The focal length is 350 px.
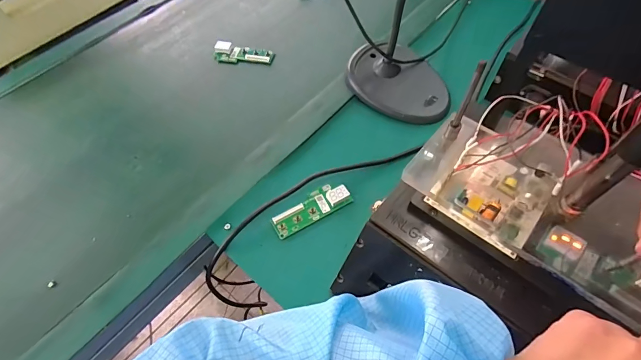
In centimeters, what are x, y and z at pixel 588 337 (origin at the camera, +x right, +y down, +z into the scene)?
(15.7, 9.2, 20.7)

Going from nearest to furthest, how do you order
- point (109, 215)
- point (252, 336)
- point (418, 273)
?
point (252, 336), point (418, 273), point (109, 215)

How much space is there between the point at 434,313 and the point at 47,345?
388mm

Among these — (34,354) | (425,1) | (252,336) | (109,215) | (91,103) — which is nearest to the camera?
(252,336)

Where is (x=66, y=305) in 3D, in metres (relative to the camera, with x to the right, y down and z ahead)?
(-0.276, 0.137, 0.384)

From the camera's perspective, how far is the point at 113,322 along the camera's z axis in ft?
1.228

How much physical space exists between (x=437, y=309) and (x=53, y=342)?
0.383 meters

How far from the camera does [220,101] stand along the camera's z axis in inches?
20.95

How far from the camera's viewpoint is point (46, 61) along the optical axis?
2.022 ft

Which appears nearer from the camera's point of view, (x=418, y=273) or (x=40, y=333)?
(x=418, y=273)

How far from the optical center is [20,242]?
0.428 m

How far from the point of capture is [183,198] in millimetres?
449

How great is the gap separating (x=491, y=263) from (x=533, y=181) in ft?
0.292

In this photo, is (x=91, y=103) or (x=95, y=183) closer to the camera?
(x=95, y=183)

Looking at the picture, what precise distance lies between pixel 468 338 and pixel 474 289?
119 millimetres

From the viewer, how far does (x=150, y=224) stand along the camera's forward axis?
0.431 meters

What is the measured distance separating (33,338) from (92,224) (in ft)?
0.433

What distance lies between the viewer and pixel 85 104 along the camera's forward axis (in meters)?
0.527

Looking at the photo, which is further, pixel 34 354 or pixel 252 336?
pixel 34 354

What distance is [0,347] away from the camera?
37.2 cm

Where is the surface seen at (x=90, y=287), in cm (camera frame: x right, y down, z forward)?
(-25.7, 12.0, 39.5)

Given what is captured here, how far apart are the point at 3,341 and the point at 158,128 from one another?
297 mm

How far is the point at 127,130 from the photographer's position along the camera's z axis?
1.662ft
